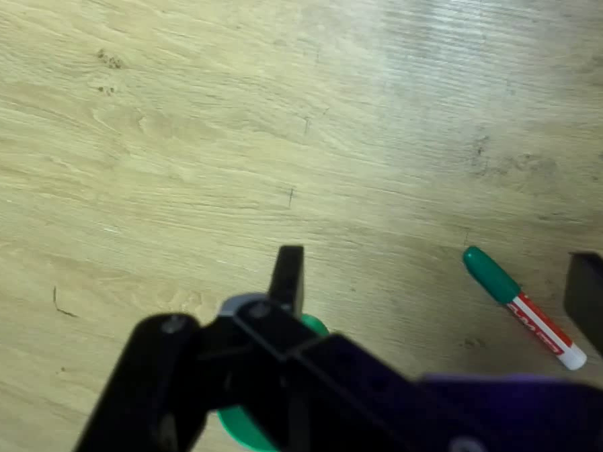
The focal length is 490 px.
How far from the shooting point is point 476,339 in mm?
415

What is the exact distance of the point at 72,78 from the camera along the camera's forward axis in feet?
1.52

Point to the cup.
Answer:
(245,429)

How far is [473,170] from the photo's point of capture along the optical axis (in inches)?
14.98

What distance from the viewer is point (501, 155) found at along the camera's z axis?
37.2 cm

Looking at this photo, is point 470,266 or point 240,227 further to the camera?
point 240,227

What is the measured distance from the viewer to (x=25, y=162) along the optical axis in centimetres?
50.2

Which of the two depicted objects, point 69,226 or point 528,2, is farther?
point 69,226

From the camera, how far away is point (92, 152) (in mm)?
477

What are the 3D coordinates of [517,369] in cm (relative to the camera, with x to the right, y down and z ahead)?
(18.5, 12.2, 41.1)

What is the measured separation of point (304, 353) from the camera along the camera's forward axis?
0.09 m

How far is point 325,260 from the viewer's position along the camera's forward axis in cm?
43.7

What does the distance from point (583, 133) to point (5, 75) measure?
509 mm

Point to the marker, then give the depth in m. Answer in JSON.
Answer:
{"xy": [524, 308], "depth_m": 0.386}

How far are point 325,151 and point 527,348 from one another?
0.780 ft

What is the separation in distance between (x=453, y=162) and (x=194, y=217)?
0.24 metres

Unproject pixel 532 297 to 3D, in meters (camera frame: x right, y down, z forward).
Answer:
(0.188, 0.058, 0.392)

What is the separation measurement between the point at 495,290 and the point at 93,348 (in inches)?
16.18
